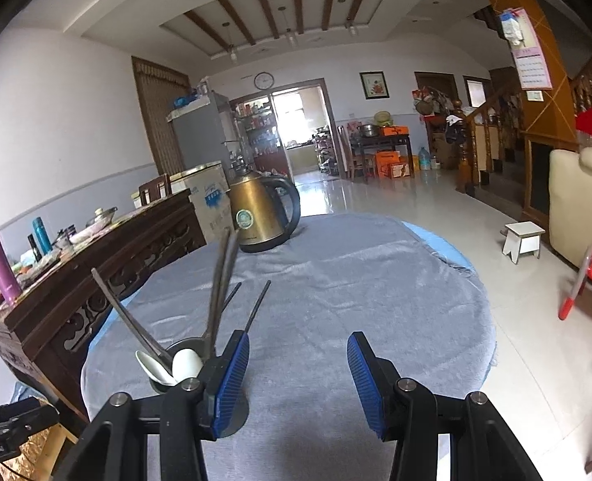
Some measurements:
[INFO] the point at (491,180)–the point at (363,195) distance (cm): 168
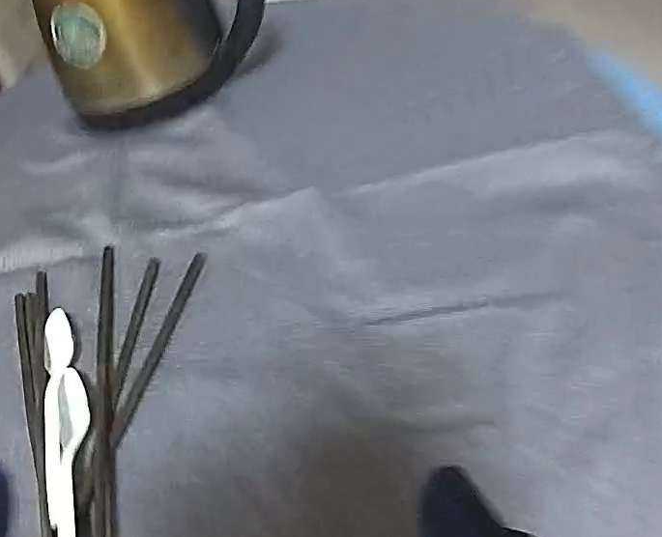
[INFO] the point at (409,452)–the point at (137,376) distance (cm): 14
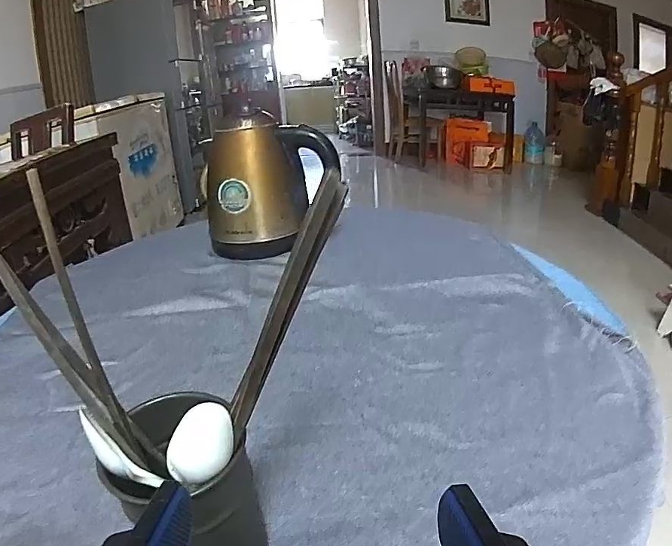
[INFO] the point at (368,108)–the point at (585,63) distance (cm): 246
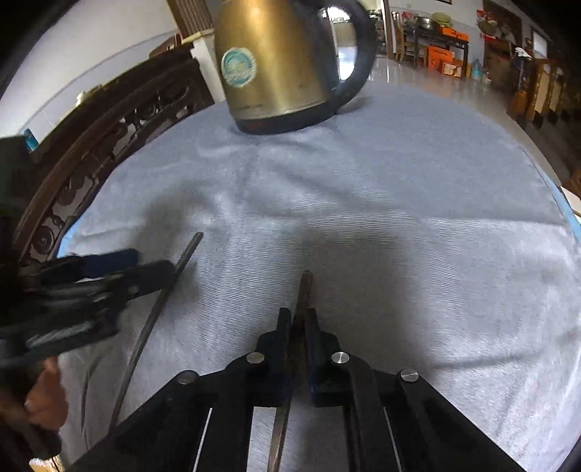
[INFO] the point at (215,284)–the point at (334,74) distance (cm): 26
